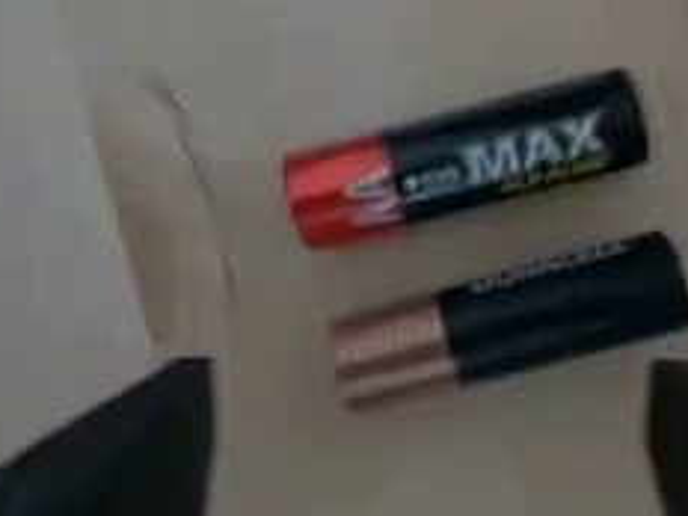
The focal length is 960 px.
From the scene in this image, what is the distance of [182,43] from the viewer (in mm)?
146

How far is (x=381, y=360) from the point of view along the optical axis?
133mm

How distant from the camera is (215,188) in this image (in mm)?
146

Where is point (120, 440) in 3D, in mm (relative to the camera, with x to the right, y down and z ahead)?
(-18, 15, 79)

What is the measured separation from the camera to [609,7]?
0.138 metres

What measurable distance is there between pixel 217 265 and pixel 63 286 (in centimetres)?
2.5

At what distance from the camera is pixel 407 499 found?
0.471 ft

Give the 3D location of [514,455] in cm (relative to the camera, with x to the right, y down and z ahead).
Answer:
(2.5, 2.9, 14.1)

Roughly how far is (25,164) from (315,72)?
0.048 metres

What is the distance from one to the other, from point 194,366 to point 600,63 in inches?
2.96

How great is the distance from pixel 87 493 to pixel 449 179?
7.4cm

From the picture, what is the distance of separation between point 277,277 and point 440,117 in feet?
0.113

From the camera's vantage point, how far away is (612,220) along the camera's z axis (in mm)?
139

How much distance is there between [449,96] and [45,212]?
0.065m

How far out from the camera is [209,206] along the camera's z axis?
0.146 meters

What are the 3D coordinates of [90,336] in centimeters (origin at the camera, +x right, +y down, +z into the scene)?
(-3.9, 1.2, 14.9)

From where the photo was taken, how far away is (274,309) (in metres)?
0.145

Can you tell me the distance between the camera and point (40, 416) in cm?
15.1
